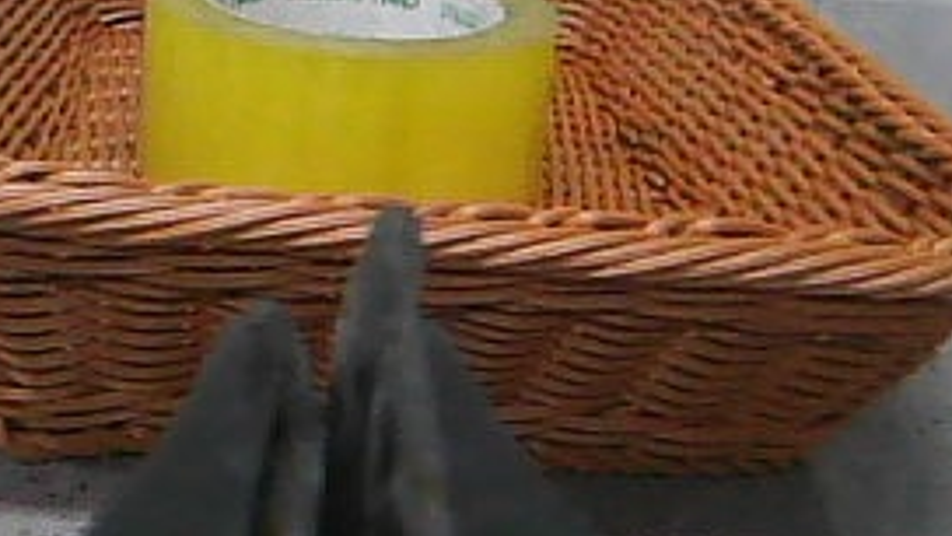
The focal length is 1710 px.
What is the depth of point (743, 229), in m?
0.311
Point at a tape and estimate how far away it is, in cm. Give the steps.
Location: (302, 68)
Edges: (146, 59), (551, 87)
Apparent size = √((551 - 146)² + (87 - 59)²) = 406 px
Real size ≈ 10.4 cm
Depth = focal length · real size / apparent size = 1710 · 10.4 / 406 = 43.8 cm
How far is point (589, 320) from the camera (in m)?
0.317
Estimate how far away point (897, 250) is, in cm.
30.9
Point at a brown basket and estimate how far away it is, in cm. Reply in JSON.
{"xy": [761, 232], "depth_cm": 31.2}
